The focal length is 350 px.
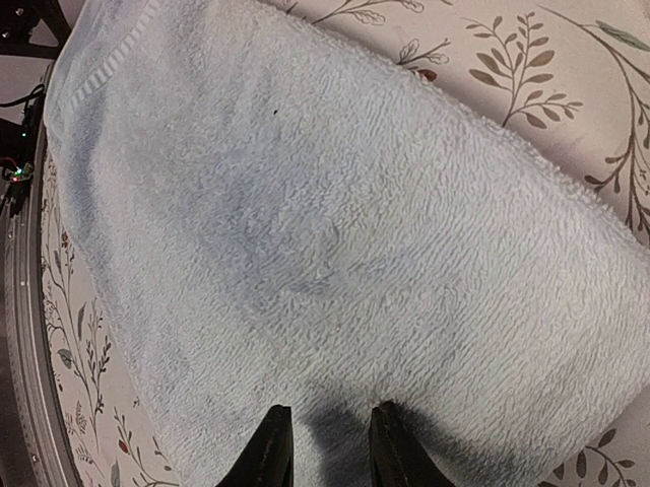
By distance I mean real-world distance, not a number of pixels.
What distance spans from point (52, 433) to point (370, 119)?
35.7cm

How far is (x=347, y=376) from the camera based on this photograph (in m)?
0.091

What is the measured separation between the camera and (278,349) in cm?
10.1

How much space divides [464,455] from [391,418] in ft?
0.074

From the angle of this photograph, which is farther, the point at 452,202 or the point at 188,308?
the point at 188,308

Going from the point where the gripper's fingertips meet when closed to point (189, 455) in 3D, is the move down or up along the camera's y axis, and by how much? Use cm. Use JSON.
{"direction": "down", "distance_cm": 3.3}

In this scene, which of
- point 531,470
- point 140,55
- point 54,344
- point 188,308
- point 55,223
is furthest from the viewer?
point 55,223

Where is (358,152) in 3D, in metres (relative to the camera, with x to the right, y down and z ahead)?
(0.009, -0.026, 0.100)

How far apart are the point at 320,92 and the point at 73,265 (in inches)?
8.69

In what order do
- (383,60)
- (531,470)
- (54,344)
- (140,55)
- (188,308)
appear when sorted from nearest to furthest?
(531,470) < (383,60) < (188,308) < (140,55) < (54,344)

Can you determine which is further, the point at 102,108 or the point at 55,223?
the point at 55,223

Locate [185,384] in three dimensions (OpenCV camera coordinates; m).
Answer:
(-0.055, 0.056, 0.119)

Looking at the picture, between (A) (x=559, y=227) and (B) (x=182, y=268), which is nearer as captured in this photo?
(A) (x=559, y=227)

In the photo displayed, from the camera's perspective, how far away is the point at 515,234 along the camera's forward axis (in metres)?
0.074

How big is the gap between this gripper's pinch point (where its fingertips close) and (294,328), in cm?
3.0

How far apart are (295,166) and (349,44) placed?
47mm

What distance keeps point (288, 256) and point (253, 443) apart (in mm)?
56

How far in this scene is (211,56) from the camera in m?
0.143

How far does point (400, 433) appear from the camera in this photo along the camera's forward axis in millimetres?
73

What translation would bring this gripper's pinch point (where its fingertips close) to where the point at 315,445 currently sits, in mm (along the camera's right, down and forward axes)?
(-5, 10, 0)

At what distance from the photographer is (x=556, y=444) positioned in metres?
0.061

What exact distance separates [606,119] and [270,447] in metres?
0.133

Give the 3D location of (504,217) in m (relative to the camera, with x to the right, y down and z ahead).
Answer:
(0.043, -0.006, 0.076)

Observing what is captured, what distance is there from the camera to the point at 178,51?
0.155 metres

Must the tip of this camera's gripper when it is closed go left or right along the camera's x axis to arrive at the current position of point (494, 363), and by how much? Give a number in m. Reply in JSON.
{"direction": "right", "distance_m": 0.039}

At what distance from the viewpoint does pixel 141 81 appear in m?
0.164

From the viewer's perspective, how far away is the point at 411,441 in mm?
69
